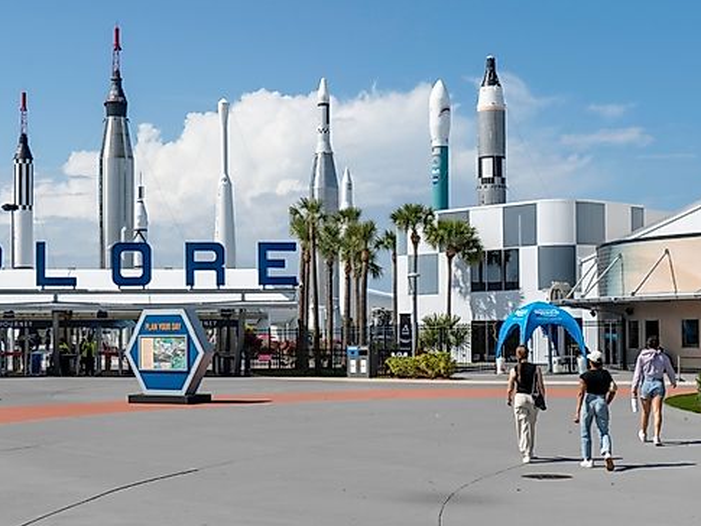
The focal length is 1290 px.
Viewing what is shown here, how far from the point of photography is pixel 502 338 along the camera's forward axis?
53617mm

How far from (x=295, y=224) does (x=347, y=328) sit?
637 centimetres

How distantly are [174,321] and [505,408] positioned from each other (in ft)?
26.8

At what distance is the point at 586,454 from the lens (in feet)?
55.4

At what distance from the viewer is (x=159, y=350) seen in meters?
30.4

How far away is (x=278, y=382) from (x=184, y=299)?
35.1ft

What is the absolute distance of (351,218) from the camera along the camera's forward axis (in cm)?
7319

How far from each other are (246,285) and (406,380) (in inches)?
505

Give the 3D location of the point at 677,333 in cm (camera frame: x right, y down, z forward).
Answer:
(1415, 303, 5674)

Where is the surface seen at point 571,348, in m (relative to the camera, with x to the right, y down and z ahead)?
(10.42, 4.05, 61.45)

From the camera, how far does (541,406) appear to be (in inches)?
690

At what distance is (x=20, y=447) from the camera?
1937cm

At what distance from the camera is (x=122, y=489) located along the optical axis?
14.4m

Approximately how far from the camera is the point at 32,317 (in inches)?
2131

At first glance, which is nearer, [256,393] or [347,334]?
[256,393]

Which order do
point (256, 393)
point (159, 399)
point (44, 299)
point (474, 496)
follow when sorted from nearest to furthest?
1. point (474, 496)
2. point (159, 399)
3. point (256, 393)
4. point (44, 299)

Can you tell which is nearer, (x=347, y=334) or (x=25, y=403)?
(x=25, y=403)

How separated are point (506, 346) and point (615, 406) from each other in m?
33.7

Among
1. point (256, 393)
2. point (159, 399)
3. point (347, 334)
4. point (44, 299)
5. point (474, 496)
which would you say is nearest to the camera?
point (474, 496)

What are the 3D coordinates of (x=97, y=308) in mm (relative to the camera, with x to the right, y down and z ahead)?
(-10340, 1866, 52250)

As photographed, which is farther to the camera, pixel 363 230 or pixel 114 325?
pixel 363 230

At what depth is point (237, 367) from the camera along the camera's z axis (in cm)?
5300

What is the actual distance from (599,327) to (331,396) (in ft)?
97.6
